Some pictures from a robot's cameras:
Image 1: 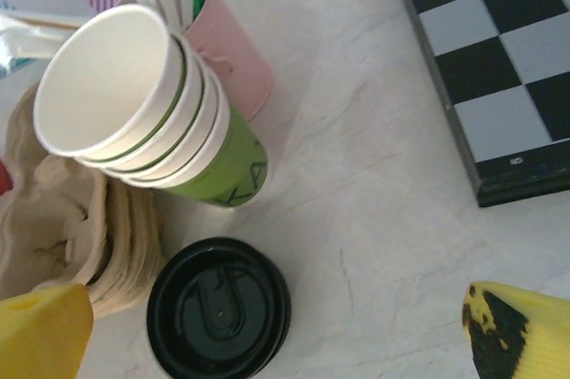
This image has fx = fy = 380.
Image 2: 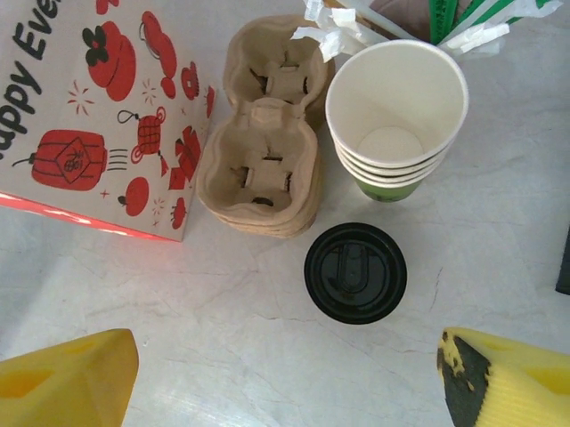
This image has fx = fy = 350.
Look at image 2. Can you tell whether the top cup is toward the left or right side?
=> Right.
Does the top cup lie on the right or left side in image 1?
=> Left.
